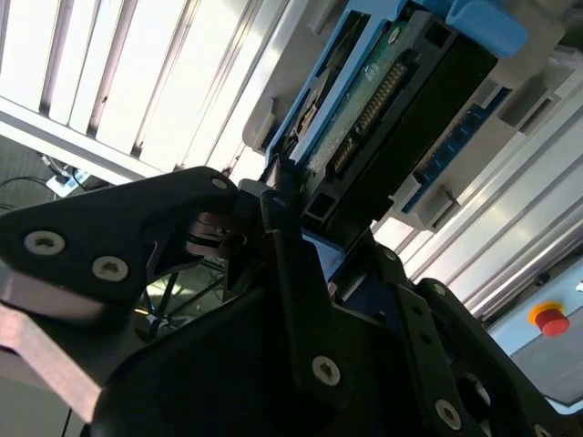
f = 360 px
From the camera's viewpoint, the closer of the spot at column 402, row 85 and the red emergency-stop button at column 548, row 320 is the spot at column 402, row 85.
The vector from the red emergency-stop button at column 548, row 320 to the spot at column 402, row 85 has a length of 0.393 m.
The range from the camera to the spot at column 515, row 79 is 0.155 m.
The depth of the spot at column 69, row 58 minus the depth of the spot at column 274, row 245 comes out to 0.194 m.
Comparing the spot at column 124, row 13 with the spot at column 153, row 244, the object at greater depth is the spot at column 124, row 13.
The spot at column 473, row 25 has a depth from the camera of 0.090 m.
